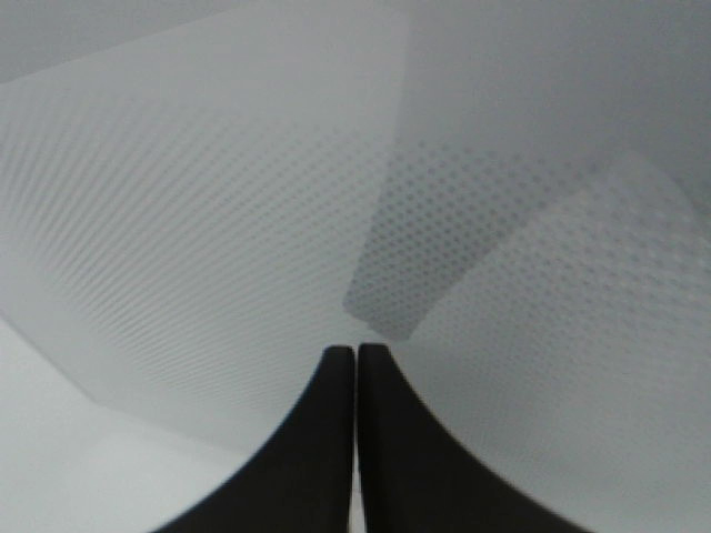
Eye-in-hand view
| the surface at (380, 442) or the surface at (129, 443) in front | the surface at (380, 442) |
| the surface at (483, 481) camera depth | 7 centimetres |
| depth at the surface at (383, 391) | 9 centimetres |
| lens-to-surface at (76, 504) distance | 25 centimetres |
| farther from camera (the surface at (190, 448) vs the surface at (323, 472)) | the surface at (190, 448) |
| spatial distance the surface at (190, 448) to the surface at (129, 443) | 3 centimetres |
